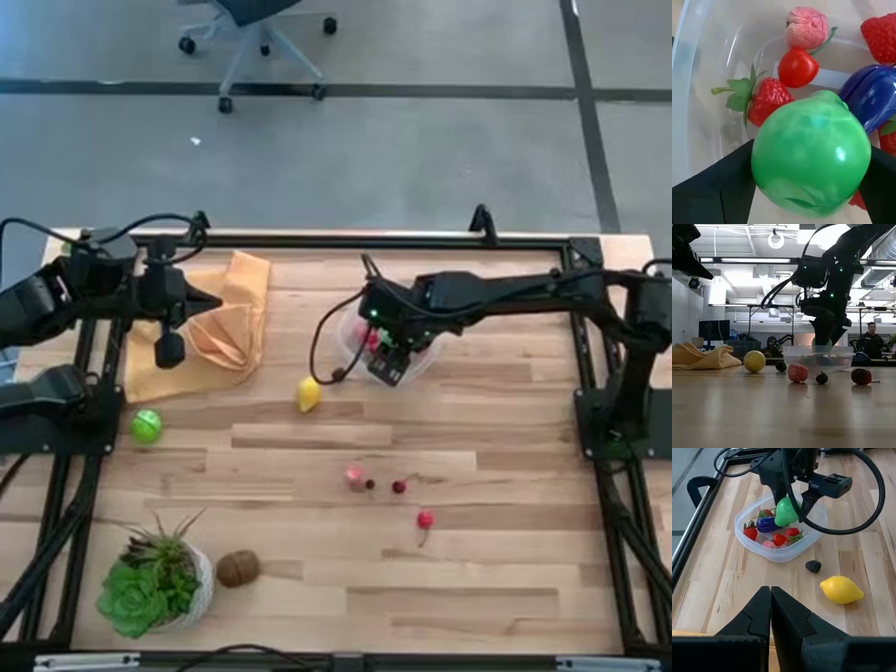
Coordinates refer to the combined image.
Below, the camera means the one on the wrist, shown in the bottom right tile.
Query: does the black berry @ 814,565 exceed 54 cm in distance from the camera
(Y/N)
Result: N
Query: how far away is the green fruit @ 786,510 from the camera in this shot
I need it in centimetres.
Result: 39.5
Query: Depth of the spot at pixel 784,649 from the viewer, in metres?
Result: 0.076
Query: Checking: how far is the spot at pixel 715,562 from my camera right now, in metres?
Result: 0.426
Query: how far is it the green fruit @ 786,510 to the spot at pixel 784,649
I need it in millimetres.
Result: 344
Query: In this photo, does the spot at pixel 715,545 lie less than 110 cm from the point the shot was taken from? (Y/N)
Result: Y
